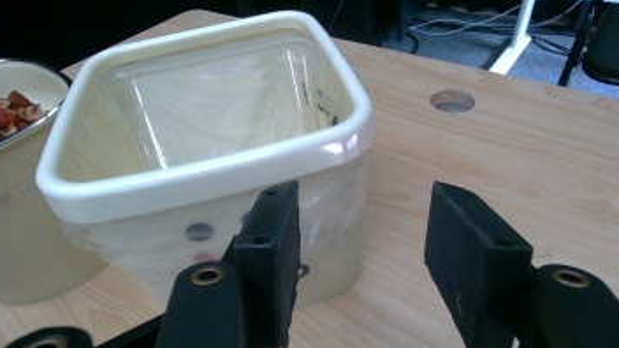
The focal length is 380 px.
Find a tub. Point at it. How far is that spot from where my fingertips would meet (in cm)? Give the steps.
Where the fingertips would meet: pixel (356, 218), depth ≈ 11.2 cm
Tub: pixel (210, 145), depth ≈ 32.3 cm
Forward = object depth − fingertip depth = 32.3 − 11.2 = 21.1 cm
Right of the fingertips ≈ -10.7 cm
Down from the fingertips ≈ -5.0 cm
Straight-line distance = √(forward² + right² + down²) = √(21.1² + (-10.7)² + (-5.0)²) = 24.2 cm
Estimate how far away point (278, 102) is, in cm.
31.4
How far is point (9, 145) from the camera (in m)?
0.23
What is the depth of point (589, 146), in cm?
36.5
